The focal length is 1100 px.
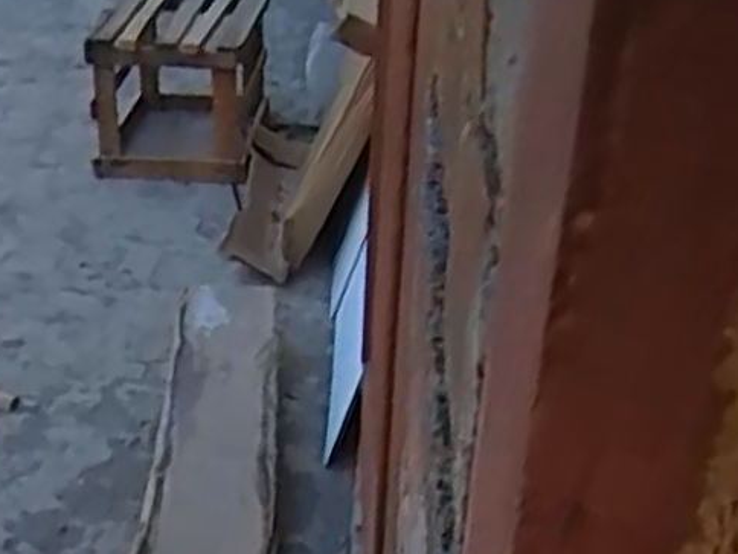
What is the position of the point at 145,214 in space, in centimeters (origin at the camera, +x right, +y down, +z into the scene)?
(-45.0, -12.6, 219.3)

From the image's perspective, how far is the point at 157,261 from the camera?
2.036m

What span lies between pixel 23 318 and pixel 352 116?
0.663 metres

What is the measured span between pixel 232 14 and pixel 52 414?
1.337 m

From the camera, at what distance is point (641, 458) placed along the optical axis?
0.390ft

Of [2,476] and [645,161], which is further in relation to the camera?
[2,476]

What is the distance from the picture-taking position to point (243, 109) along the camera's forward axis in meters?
2.702

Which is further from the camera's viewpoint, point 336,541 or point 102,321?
point 102,321

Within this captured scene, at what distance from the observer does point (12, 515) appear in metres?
1.430

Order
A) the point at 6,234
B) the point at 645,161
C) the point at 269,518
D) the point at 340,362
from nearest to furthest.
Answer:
the point at 645,161
the point at 269,518
the point at 340,362
the point at 6,234

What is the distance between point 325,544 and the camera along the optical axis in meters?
1.378

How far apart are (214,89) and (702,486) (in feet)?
8.514

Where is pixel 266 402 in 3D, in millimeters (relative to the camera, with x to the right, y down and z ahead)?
(-144, 174, 1520)

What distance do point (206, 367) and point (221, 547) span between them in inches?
14.66

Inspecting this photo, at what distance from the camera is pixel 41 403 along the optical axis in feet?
5.458

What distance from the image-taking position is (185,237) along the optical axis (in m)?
2.157

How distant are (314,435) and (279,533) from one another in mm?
289

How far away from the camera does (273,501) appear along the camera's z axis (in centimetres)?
138.4

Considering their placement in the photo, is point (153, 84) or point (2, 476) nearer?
point (2, 476)

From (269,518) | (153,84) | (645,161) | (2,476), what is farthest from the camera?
(153,84)

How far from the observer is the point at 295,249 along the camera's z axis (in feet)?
6.575

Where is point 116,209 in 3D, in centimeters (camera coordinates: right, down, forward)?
(-51.8, -13.8, 223.6)

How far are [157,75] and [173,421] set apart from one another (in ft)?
4.315
